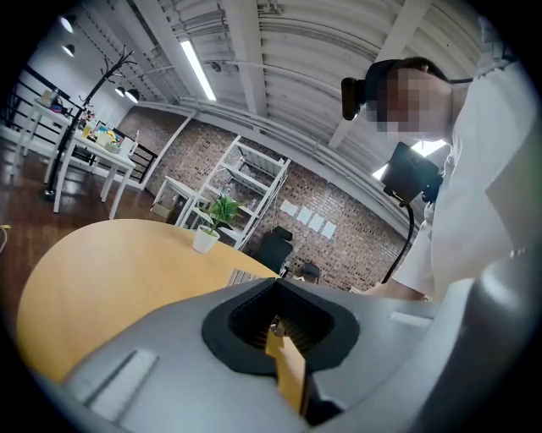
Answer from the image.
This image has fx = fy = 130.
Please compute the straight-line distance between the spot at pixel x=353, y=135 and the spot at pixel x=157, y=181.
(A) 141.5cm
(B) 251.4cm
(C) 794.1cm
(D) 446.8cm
(D)
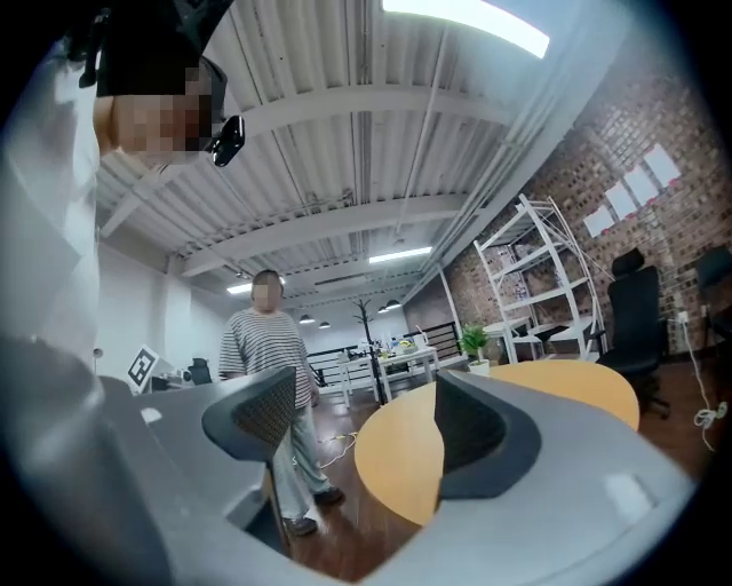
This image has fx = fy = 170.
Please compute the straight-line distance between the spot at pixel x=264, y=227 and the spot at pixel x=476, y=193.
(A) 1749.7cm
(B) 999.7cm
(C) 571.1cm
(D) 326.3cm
(D)
